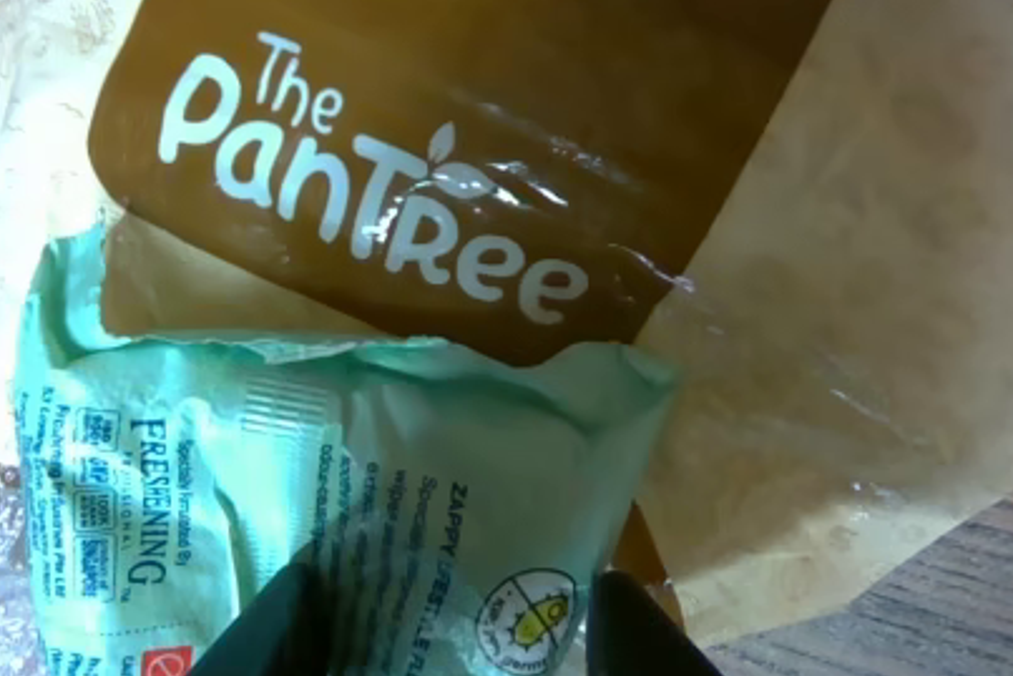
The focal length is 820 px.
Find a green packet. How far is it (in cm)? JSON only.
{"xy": [423, 466], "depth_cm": 8.3}
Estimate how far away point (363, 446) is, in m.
0.083
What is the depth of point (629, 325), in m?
0.092
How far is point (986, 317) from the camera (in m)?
0.086
